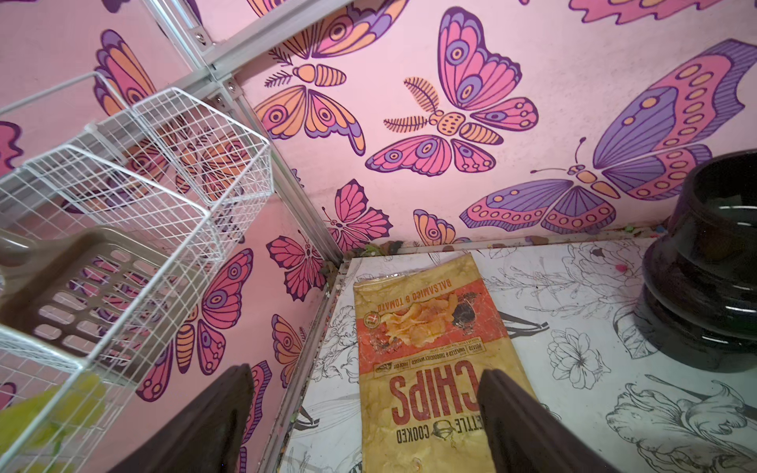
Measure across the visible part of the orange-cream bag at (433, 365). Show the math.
Real span ≈ 21.1 cm
Endpoints: (359, 369), (519, 361)
Apparent span = √((519 − 359)² + (369 − 361)²) = 160 px
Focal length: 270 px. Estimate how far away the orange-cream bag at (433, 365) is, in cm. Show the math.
Distance = focal length × real span ÷ apparent span = 270 × 21.1 ÷ 160 = 35.6 cm
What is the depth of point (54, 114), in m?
0.258
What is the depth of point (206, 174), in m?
0.389
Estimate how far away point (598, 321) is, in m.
0.323
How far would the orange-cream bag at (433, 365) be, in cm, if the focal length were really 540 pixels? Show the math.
Distance = focal length × real span ÷ apparent span = 540 × 21.1 ÷ 160 = 71.2 cm
